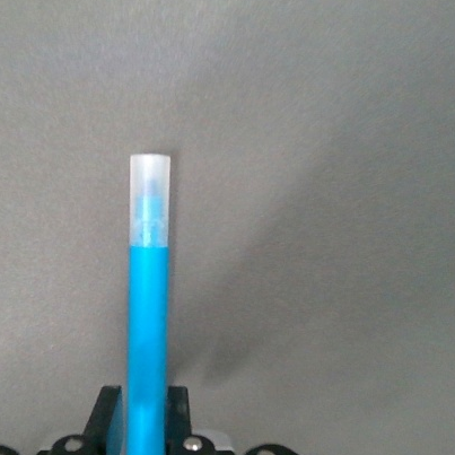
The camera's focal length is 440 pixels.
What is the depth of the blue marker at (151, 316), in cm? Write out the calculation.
Real size ~ 1.3 cm
Opposite edges: (129, 316), (165, 316)
Apparent size = 165 - 129 = 36 px
Depth = focal length * real size / apparent size = 440 * 1.3 / 36 = 15.9 cm
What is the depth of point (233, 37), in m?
0.166
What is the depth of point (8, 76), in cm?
16.5
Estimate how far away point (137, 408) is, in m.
0.165
